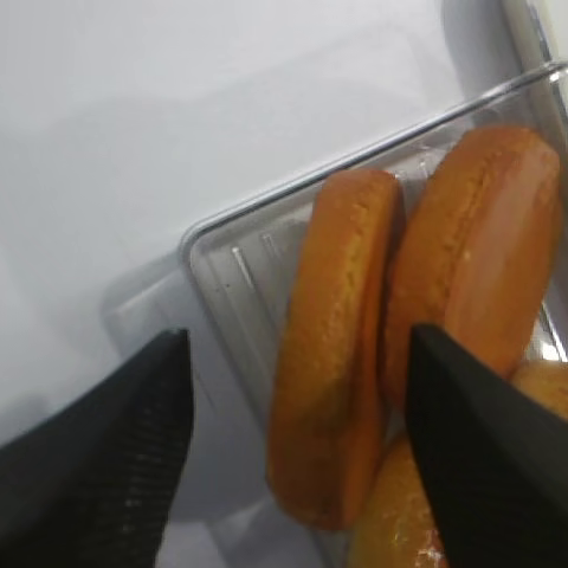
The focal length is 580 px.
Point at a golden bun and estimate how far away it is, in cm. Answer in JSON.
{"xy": [335, 356], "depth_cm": 12.0}
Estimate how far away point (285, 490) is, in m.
0.129
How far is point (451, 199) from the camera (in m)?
0.146
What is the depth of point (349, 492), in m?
0.139
